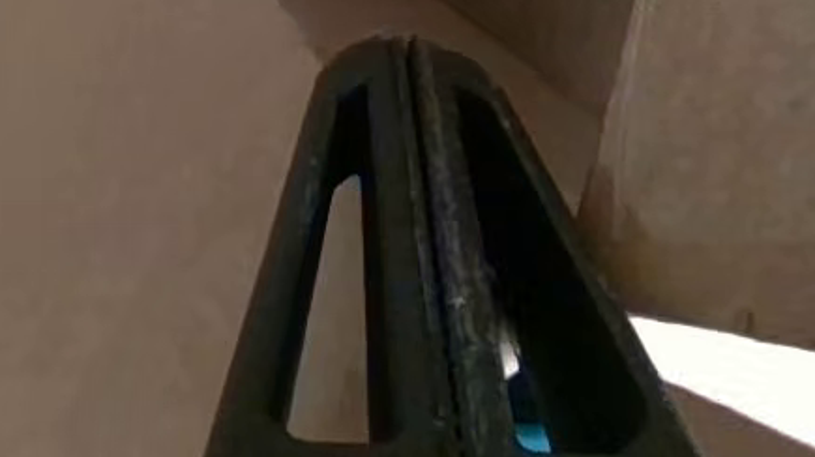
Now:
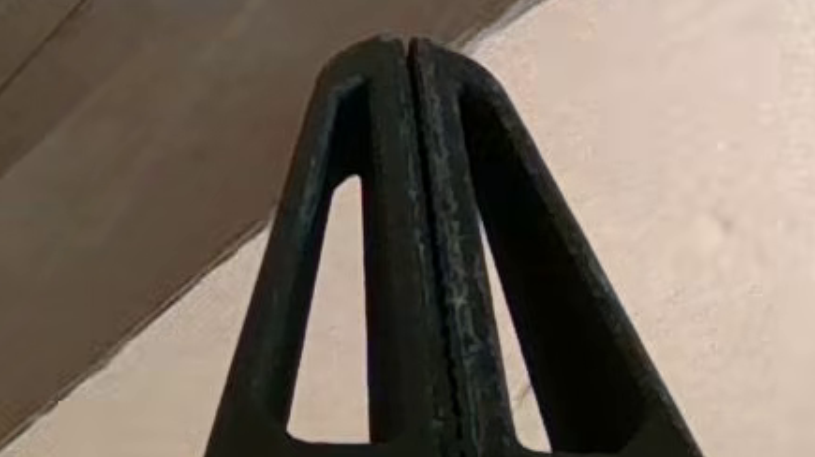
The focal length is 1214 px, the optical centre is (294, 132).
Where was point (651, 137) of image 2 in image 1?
out of view
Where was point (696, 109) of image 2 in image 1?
out of view
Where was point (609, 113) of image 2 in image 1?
out of view
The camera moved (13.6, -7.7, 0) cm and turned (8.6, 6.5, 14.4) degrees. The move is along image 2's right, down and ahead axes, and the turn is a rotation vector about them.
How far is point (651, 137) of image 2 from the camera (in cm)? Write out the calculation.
Match in image 1: out of view, so can't triangulate
Depth by eye ~ 22.8 cm
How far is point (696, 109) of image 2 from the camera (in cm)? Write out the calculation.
Match in image 1: out of view, so can't triangulate
Depth by eye ~ 22.8 cm
